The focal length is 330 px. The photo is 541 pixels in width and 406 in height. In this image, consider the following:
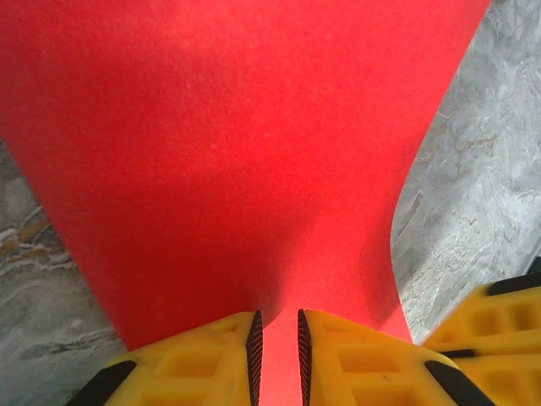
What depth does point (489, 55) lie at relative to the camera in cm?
17.5

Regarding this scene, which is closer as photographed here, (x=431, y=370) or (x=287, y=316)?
(x=431, y=370)

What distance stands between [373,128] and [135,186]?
0.266 feet

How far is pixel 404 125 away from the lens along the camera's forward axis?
0.128 m

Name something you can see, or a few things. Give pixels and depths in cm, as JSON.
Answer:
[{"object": "paper", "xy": [237, 152], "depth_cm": 7.6}]

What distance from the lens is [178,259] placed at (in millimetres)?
72

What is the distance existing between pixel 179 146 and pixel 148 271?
26 millimetres

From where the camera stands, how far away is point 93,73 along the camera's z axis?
0.175 ft

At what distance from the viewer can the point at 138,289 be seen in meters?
0.068

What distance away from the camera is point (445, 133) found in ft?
0.515

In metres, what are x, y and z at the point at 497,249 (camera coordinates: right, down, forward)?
(0.183, 0.038, 0.269)

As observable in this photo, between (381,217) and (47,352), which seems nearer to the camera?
(47,352)

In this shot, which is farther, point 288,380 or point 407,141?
point 407,141

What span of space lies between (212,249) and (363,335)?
3.9 centimetres

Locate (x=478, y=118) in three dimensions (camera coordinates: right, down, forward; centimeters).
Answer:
(11.4, -4.7, 18.3)

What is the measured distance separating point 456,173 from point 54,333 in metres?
0.185

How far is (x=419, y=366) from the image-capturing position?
2.37 inches

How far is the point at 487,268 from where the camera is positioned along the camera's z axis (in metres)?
0.258
